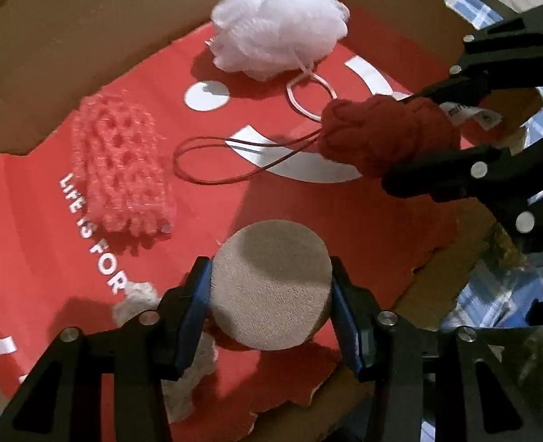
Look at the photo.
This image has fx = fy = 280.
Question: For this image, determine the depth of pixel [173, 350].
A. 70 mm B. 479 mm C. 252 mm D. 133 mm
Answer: A

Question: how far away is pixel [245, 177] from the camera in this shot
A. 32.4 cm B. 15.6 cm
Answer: B

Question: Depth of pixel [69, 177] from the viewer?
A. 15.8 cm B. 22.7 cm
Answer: A

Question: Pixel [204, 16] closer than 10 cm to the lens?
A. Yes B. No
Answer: B

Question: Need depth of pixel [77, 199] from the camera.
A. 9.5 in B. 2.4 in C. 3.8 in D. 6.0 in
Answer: D

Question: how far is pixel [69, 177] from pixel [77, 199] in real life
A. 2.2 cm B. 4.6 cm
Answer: A

